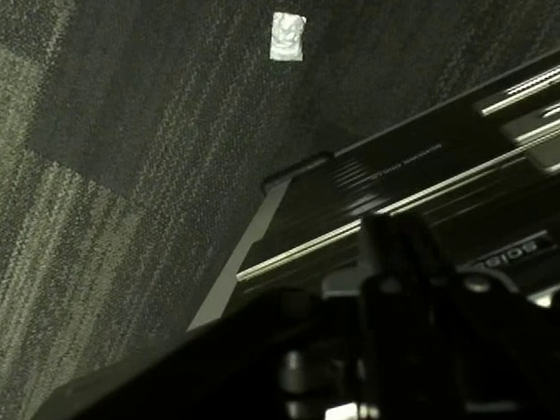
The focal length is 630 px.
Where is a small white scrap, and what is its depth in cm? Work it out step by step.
Location: (286, 49)
Endpoints: (285, 60), (289, 13)
Apparent size = √((289 − 285)² + (60 − 13)²) = 47 px
Real size ≈ 6.3 cm
Depth = focal length × real size ÷ apparent size = 630 × 6.3 ÷ 47 = 84.4 cm
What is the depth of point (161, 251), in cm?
104.4
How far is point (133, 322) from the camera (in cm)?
110.0
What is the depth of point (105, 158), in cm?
99.3
